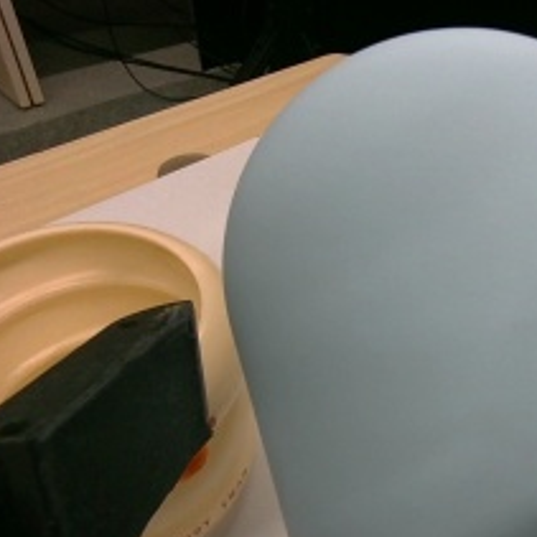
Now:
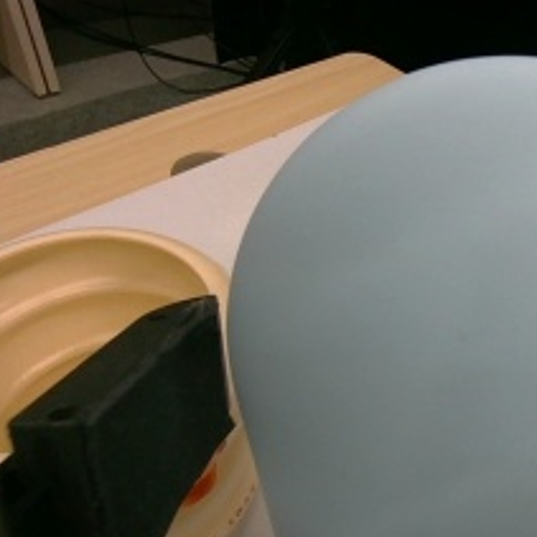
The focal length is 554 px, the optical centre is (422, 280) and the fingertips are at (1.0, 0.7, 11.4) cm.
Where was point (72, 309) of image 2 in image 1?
[66, 301]
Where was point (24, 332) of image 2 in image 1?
[19, 323]
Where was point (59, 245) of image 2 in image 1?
[50, 240]
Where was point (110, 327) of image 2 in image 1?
[102, 320]
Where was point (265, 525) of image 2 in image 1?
[270, 497]
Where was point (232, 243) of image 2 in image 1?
[220, 240]
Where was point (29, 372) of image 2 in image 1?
[25, 364]
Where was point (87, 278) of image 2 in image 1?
[80, 272]
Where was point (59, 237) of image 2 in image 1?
[49, 232]
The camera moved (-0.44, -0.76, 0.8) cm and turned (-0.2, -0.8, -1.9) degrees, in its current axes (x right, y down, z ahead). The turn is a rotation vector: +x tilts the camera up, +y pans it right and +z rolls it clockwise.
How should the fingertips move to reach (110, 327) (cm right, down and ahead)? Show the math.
Match in image 1: (102, 320)
Lens distortion: small
With the camera's turn undone = (102, 320) rotated by (0.2, 0.8, 1.9) degrees = (111, 307)
Shift in y = 307 - 327 = -20 px
Pixels from centre = 307 - 280 = 27 px
Depth = (focal length · move down - pixels from centre · move ahead) / shift = (554 · (-0.76) - 27 · 0.8) / (-20) = (-421.04 - 21.6) / (-20) = -442.64 / (-20) = 22.1 cm
Right of the camera ≈ -12.6 cm
Down from the camera ≈ 1.9 cm
Offset = (right, down, depth) - fingertips = (-12.6, 1.9, 22.1) - (1.0, 0.7, 11.4) = (-13.6, 1.2, 10.7) cm
Between the fingers? no
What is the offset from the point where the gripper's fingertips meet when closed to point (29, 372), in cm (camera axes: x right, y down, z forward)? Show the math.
Match in image 1: (25, 364)
Lens distortion: small
With the camera's turn undone = (25, 364) rotated by (0.2, 0.8, 1.9) degrees = (34, 348)
Shift in y = 348 - 372 = -24 px
Pixels from centre = 348 - 280 = 68 px
Depth = (focal length · move down - pixels from centre · move ahead) / shift = (554 · (-0.76) - 68 · 0.8) / (-24) = (-421.04 - 54.4) / (-24) = -475.44 / (-24) = 19.8 cm
Right of the camera ≈ -14.2 cm
Down from the camera ≈ 3.3 cm
Offset = (right, down, depth) - fingertips = (-14.2, 3.3, 19.8) - (1.0, 0.7, 11.4) = (-15.2, 2.6, 8.4) cm
Between the fingers? no
